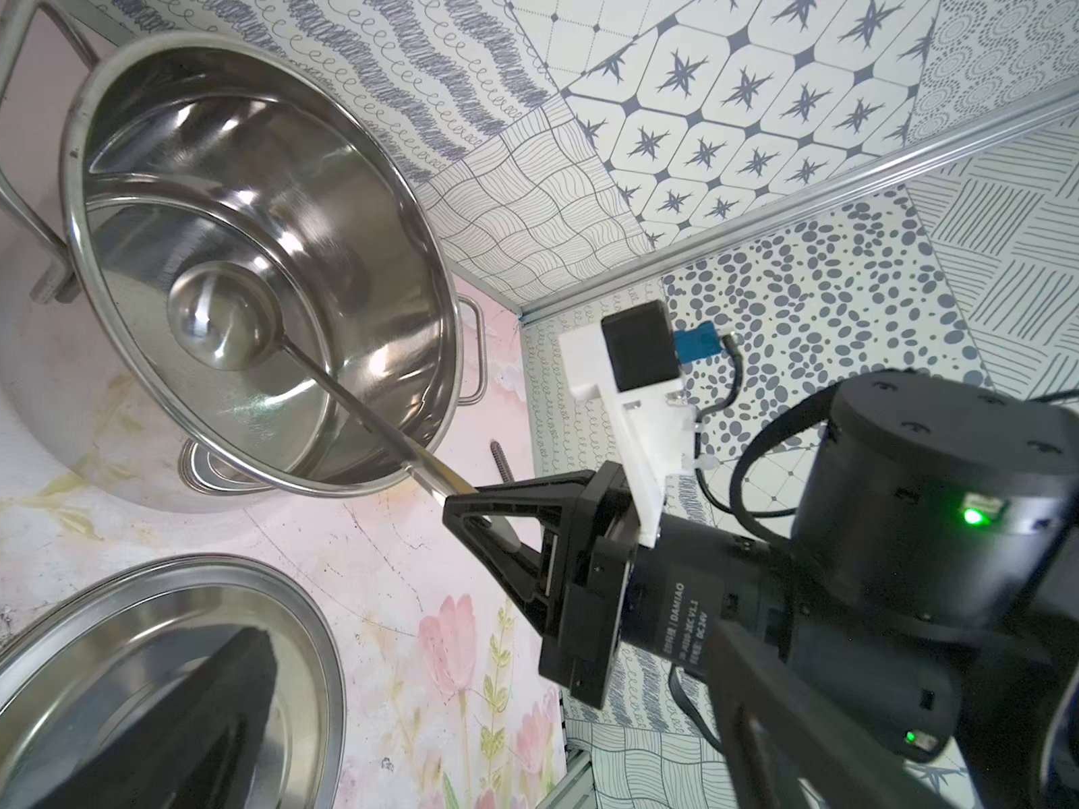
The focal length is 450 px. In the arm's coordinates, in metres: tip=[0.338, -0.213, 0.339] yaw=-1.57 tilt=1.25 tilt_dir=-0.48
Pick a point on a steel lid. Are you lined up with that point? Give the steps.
Steel lid: at (103, 655)
Spot straight below the gripper: (37, 669)
Offset right in the image ≈ 0.028 m
Offset up in the image ≈ 0.007 m
Image right, in the arm's axes = (cos(yaw), sin(yaw)) = (cos(-1.57), sin(-1.57)) = (0.001, -1.000)
Image up, in the arm's axes = (-sin(yaw), cos(yaw)) = (1.000, 0.001)
Move = offset right · image right + offset up · image up = 0.028 · (0.001, -1.000) + 0.007 · (1.000, 0.001) = (0.007, -0.028) m
Target = tip + move = (0.338, -0.213) + (0.007, -0.028) = (0.345, -0.241) m
Length of the move = √(0.007² + (-0.028)²) = 0.029 m
Lined up (within 0.02 m)? 0.029 ≥ 0.02, so no
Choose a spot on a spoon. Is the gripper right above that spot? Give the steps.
Spoon: at (224, 313)
Spot straight below the gripper: (37, 669)
Offset right in the image ≈ 0.002 m
Offset up in the image ≈ 0.196 m
Image right, in the arm's axes = (cos(yaw), sin(yaw)) = (cos(-1.57), sin(-1.57)) = (0.001, -1.000)
Image up, in the arm's axes = (-sin(yaw), cos(yaw)) = (1.000, 0.001)
Move = offset right · image right + offset up · image up = 0.002 · (0.001, -1.000) + 0.196 · (1.000, 0.001) = (0.196, -0.002) m
Target = tip + move = (0.338, -0.213) + (0.196, -0.002) = (0.534, -0.215) m
Length of the move = √(0.196² + (-0.002)²) = 0.196 m
Lined up (within 0.02 m)? 0.196 ≥ 0.02, so no
